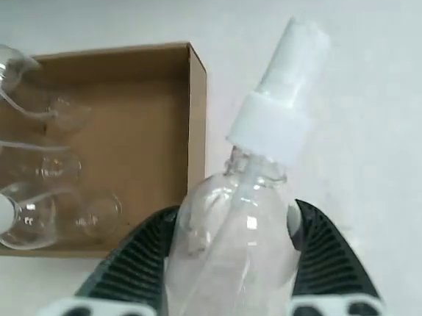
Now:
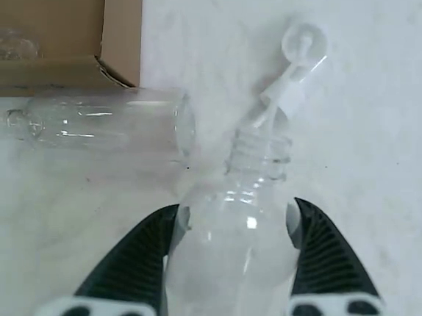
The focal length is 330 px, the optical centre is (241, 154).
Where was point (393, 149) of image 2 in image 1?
[418, 309]
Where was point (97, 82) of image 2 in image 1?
hidden
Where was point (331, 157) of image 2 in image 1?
hidden
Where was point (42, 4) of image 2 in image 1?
[123, 176]
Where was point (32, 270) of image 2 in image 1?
out of view
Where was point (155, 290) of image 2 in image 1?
on the gripper
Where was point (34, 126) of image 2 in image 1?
hidden
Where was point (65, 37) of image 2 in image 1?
[142, 204]
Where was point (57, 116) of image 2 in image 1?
hidden
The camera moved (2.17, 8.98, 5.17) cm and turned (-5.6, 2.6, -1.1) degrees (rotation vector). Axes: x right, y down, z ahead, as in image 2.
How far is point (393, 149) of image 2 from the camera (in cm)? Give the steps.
Same point in image 1: (418, 309)
Lens distortion: small
Without the rotation = (418, 309) rotated by (5.6, -2.6, 1.1) degrees = (390, 271)
Parallax in y = 271 - 149 = 122 px
Pixels from centre = 271 - 154 = 117 px
Depth = (focal length * move down - pixels from centre * move ahead) / parallax = (330 * 8.98 - 117 * 5.17) / 122 = (2963.4 - 604.89) / 122 = 2358.51 / 122 = 19.3 cm
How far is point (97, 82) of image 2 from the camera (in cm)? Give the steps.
Same point in image 1: hidden, so can't triangulate
Depth by eye: about 18.8 cm
